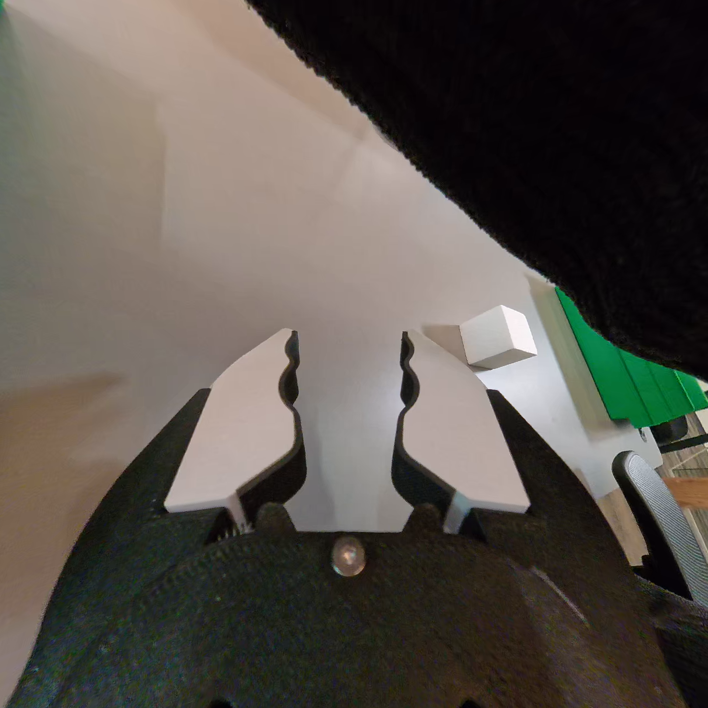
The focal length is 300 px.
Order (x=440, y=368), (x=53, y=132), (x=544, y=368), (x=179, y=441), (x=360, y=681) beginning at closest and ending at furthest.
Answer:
1. (x=360, y=681)
2. (x=179, y=441)
3. (x=440, y=368)
4. (x=53, y=132)
5. (x=544, y=368)

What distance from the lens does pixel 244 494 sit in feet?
0.208

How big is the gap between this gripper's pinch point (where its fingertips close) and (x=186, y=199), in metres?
0.144

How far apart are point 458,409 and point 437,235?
34.4 centimetres

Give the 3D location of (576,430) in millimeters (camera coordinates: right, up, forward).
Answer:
(309, -107, 413)

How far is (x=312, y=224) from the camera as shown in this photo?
248 millimetres

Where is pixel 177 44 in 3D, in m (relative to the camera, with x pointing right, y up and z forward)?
(-0.136, 0.238, 0.229)

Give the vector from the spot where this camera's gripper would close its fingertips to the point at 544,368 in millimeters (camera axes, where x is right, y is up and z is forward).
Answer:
(274, -31, 280)

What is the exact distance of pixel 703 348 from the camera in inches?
2.50

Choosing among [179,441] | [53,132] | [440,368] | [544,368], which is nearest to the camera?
[179,441]

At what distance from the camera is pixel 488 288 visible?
1.343 ft

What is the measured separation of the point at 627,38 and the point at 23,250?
0.205 metres

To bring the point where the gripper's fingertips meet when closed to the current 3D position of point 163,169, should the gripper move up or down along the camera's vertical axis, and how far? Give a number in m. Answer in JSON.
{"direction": "up", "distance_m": 0.106}

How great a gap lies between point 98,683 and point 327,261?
237mm

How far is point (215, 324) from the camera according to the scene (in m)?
0.171

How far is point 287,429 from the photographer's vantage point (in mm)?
78

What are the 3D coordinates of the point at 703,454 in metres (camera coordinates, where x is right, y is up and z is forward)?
(5.122, -1.478, 4.355)

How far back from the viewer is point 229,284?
7.29 inches

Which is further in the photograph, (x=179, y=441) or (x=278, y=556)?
(x=179, y=441)

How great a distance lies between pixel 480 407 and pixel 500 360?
0.251 metres

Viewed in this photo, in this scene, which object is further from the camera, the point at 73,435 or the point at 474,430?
the point at 73,435

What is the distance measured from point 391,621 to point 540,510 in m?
0.038

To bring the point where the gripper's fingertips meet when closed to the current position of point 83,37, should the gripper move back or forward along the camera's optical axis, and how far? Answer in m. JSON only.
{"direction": "forward", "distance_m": 0.041}

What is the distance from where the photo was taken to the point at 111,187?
164 mm

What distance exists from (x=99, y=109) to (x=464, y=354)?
0.335m

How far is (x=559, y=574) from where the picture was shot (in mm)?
51

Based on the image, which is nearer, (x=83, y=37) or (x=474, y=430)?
(x=474, y=430)
